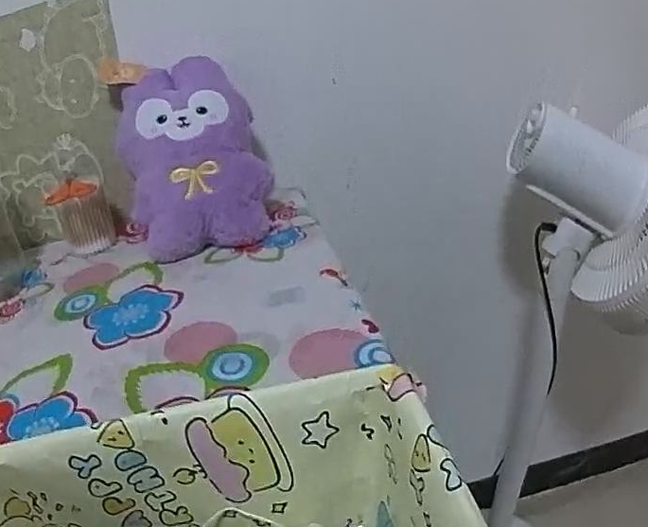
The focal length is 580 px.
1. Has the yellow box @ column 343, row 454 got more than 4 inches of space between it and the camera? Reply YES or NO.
YES
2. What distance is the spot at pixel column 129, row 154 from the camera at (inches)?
21.6 inches
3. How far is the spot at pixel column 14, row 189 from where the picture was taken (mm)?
610 millimetres
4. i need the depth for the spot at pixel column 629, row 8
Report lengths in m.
0.676 metres
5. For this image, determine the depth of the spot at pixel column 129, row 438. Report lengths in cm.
18.5 centimetres
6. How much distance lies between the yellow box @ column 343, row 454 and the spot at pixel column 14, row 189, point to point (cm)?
56.7 centimetres
